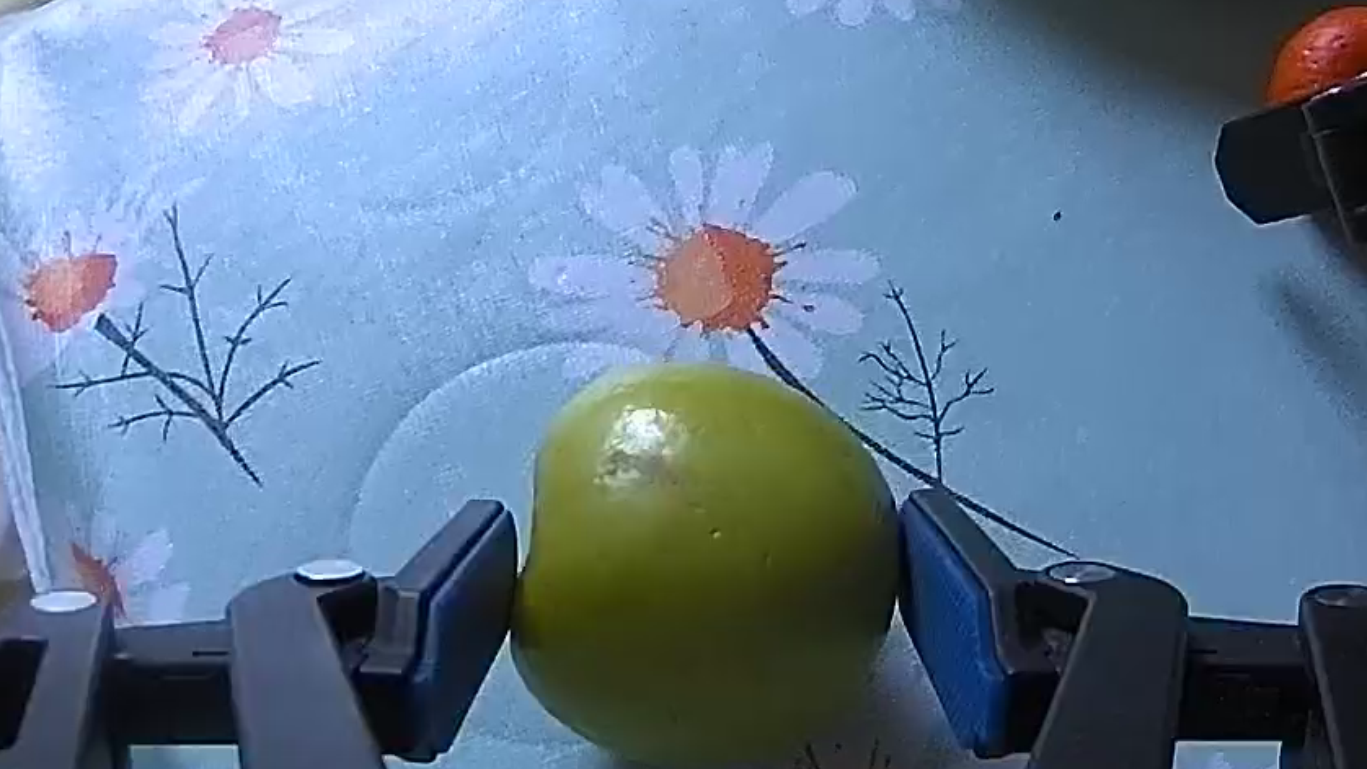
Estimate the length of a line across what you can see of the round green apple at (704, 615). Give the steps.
Real size ≈ 4.9 cm
Endpoints: (684, 768), (738, 369)
Size in the image = √((738 - 684)² + (768 - 369)²) = 403 px
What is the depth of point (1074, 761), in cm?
7.3
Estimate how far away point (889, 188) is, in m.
0.221
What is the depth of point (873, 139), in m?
0.229
